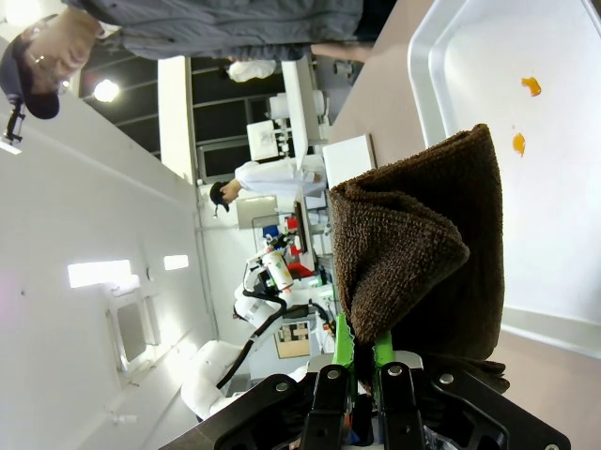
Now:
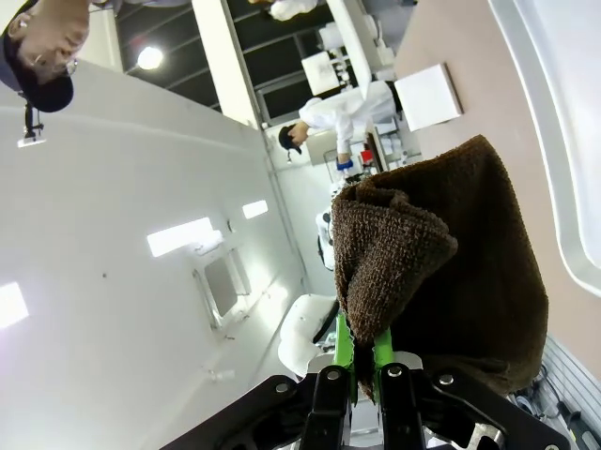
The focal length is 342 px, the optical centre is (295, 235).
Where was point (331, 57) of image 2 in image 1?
[276, 127]
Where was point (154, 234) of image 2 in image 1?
[74, 265]
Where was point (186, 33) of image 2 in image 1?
[145, 74]
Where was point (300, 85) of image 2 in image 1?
[240, 149]
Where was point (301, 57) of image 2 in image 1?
[248, 122]
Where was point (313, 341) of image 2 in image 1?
[217, 386]
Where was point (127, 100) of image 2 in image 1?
[76, 126]
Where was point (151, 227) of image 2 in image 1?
[73, 259]
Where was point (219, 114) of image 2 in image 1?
[158, 162]
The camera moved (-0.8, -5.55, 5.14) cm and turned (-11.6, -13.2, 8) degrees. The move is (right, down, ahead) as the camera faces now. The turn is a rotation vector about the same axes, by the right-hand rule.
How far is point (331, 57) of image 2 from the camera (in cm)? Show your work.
In image 1: (276, 127)
Lens distortion: too large to triangulate
Depth by eye ≈ 477.7 cm
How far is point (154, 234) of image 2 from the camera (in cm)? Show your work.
In image 1: (74, 265)
Lens distortion: too large to triangulate
Depth by eye ≈ 241.9 cm
